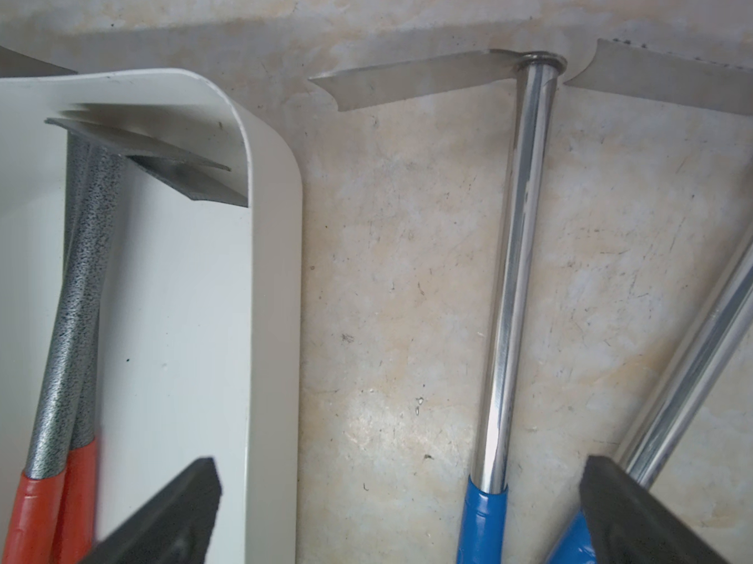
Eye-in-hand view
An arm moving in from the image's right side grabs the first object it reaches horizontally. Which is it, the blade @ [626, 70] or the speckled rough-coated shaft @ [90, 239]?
the blade
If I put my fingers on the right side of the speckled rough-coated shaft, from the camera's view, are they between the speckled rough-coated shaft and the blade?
yes
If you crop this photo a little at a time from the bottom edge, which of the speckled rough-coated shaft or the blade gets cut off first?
the speckled rough-coated shaft
